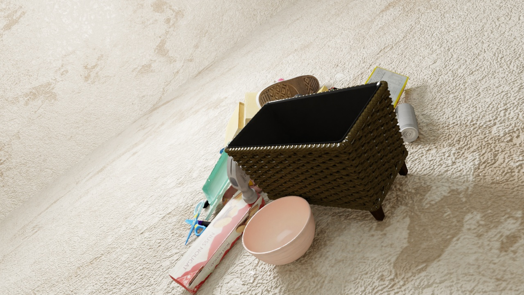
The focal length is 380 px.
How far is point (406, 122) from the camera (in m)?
0.824
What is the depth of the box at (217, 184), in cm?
101.2
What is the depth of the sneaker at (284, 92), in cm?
128.9
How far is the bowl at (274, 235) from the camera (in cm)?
74.4
